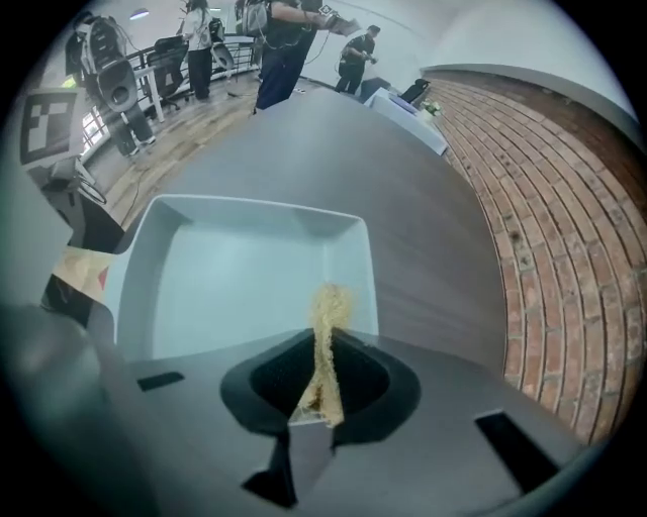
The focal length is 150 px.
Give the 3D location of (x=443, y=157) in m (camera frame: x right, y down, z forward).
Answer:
(0.818, -0.663, 0.756)

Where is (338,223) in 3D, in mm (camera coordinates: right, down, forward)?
(15, -30, 138)

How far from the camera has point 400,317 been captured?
0.16 meters

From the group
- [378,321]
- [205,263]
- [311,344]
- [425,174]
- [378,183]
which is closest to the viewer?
[311,344]

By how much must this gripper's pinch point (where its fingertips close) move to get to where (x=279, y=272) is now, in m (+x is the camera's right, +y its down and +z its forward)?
(-0.031, -0.038, 0.030)

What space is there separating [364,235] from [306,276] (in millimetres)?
65

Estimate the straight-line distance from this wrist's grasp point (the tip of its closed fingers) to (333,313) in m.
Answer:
0.02

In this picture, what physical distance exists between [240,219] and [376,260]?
0.15 meters

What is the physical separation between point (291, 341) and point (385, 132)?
52.5 centimetres

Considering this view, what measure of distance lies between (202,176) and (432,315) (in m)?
0.35

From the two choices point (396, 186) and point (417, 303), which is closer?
point (417, 303)

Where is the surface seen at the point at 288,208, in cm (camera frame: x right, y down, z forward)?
(-2.7, -3.9, 12.1)

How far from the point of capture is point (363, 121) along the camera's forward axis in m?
0.33

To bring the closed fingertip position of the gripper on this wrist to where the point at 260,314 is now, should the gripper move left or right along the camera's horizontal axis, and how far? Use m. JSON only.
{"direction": "left", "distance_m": 0.044}

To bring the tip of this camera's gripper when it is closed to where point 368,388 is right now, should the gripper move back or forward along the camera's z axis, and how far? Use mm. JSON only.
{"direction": "back", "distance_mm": 45}

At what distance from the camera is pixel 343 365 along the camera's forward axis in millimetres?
85

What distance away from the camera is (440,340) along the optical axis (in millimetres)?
164

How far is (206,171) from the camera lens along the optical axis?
15.4cm

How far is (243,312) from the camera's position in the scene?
0.12 metres

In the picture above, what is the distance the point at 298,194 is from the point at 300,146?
0.11 meters

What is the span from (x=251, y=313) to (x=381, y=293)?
0.14m

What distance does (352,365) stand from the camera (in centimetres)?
7.6

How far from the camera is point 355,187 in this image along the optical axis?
215mm

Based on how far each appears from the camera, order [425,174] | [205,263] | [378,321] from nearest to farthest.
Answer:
[205,263], [378,321], [425,174]

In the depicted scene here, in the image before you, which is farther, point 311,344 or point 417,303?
point 417,303

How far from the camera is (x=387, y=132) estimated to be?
1.164 feet
